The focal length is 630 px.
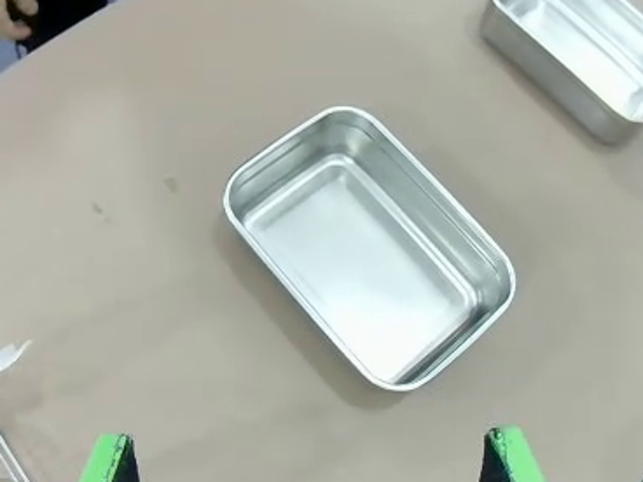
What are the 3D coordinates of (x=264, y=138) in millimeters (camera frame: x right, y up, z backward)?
(-44, 80, -489)

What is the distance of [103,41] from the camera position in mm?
510

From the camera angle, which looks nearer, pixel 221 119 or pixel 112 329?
pixel 112 329

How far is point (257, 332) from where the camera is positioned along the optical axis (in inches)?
17.01

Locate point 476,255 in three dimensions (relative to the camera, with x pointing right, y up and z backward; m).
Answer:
(0.110, -0.010, -0.441)

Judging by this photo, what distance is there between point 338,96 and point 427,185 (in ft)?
0.399

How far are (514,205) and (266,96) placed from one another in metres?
0.217

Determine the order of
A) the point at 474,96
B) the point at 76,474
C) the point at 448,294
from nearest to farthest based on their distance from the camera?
the point at 76,474 < the point at 448,294 < the point at 474,96

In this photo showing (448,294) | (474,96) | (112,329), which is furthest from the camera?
(474,96)

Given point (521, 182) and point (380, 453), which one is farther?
point (521, 182)

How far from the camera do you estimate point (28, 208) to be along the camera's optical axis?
0.448m

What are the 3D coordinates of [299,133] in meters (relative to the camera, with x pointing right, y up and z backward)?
(-0.015, 0.074, -0.433)

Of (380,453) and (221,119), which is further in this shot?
(221,119)

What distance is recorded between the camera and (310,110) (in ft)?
1.647

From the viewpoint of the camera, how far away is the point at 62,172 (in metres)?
0.462

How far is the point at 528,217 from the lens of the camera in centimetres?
48.7

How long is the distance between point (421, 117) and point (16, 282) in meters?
0.343

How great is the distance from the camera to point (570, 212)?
0.493 metres

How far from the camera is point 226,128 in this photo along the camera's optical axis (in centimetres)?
48.9

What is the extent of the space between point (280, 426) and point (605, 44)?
1.532ft

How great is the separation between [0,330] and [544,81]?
490 mm

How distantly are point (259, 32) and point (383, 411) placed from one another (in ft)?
1.080

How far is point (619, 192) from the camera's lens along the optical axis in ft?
1.661
